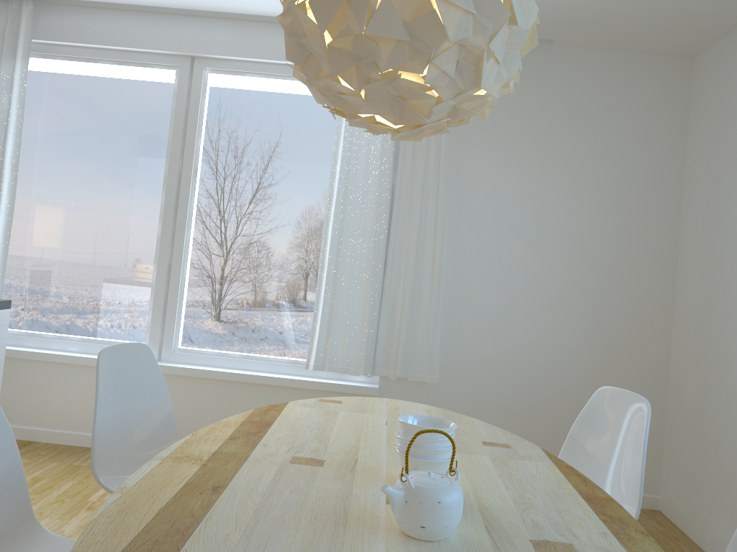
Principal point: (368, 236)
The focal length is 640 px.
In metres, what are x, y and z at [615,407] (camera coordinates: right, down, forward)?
(0.92, 0.64, 2.36)

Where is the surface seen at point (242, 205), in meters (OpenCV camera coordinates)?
(-0.79, -0.19, 3.99)

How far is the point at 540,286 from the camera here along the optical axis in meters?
3.82

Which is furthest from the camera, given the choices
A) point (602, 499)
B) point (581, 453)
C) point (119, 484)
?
point (581, 453)

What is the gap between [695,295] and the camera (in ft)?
11.6

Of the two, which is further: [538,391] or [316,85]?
[538,391]

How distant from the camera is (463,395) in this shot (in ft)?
12.5

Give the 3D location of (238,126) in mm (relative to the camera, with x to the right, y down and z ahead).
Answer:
(-819, -688, 4016)

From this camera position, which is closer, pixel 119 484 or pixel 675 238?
pixel 119 484

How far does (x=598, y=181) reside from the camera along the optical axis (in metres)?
3.84

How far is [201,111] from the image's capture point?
4015 millimetres

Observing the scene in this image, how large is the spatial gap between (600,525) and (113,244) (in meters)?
3.38

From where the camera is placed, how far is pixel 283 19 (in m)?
1.48

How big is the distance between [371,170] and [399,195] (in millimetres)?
226

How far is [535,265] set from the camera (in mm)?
3825

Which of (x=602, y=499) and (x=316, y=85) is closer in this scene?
(x=316, y=85)

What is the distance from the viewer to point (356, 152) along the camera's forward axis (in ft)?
12.5

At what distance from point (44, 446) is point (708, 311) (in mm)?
3844

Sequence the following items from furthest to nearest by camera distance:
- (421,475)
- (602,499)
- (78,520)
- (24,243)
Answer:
(24,243) > (78,520) > (602,499) > (421,475)

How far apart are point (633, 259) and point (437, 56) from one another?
2901mm

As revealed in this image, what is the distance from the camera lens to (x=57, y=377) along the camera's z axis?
389 centimetres

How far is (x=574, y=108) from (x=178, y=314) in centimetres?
274

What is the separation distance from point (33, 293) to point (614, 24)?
3808 millimetres
